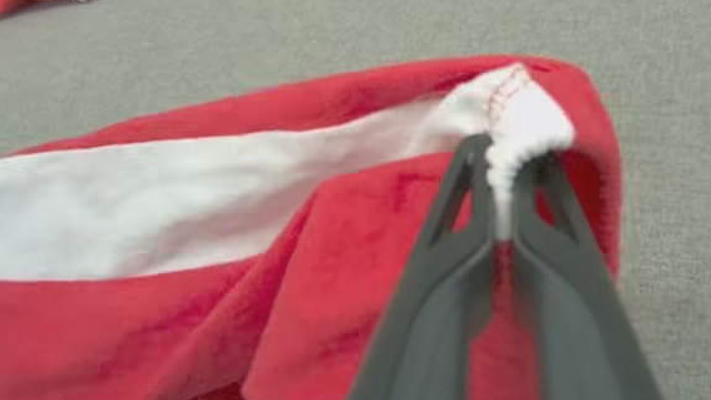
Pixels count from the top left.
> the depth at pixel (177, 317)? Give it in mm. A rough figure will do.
About 179 millimetres
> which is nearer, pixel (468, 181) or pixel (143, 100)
Pixel (468, 181)
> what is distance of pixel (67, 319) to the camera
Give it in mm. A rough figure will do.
About 190 millimetres
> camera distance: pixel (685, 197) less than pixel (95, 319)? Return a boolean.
False
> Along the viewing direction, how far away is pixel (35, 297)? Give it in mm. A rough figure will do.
About 198 millimetres
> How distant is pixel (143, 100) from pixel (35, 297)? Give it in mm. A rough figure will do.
About 212 millimetres
